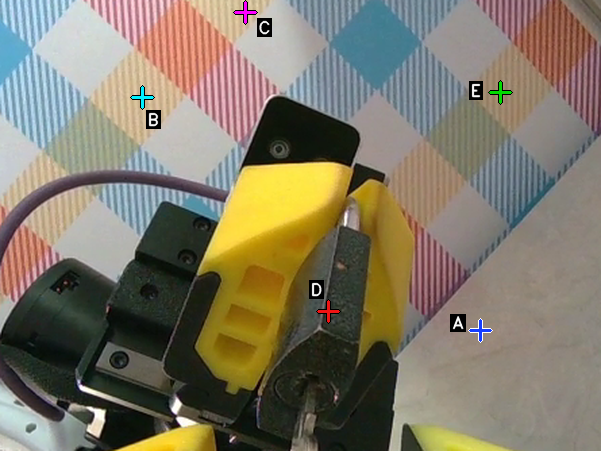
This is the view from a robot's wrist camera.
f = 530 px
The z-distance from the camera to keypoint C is 68.5 centimeters.
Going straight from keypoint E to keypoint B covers 47.3 centimeters.
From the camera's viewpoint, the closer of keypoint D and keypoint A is keypoint D.
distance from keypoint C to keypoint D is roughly 66.5 centimeters
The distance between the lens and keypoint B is 67.9 centimeters.
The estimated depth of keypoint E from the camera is 72.5 centimeters.
